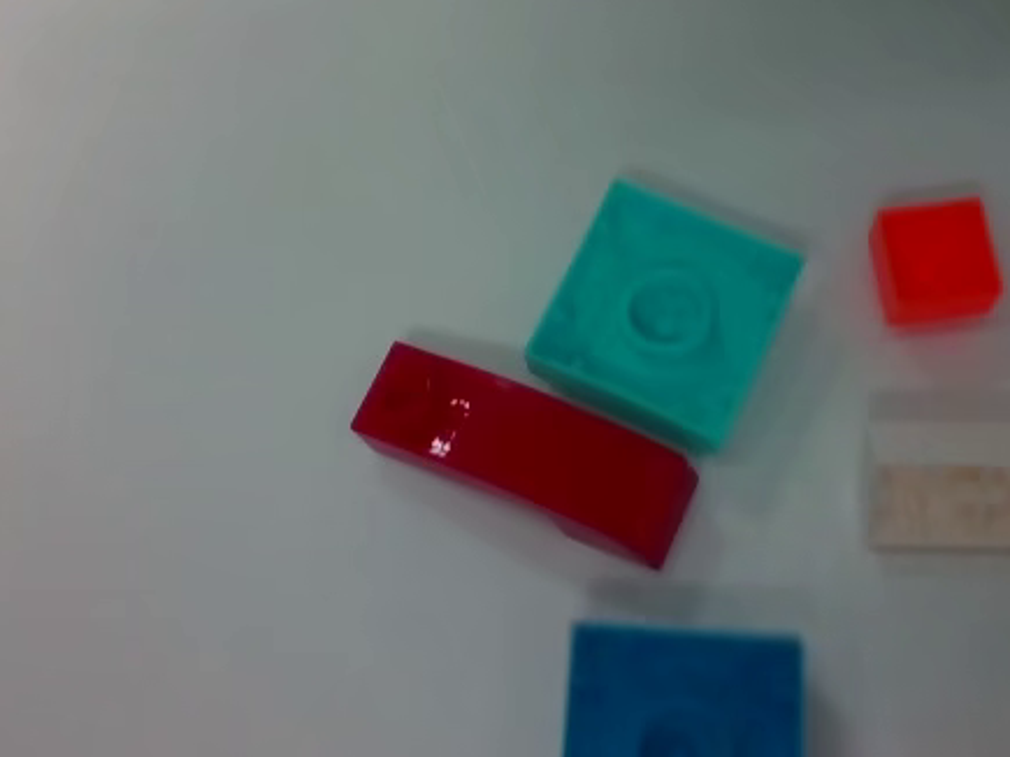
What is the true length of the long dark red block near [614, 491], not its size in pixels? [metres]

approximately 0.049 metres

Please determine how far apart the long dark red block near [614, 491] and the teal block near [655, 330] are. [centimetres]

approximately 2.5 centimetres

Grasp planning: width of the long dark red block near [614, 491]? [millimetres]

approximately 16 millimetres

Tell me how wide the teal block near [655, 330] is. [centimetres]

approximately 3.1 centimetres

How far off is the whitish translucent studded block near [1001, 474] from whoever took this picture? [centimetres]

approximately 20.6 centimetres

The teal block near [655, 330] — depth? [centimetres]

approximately 20.6 centimetres

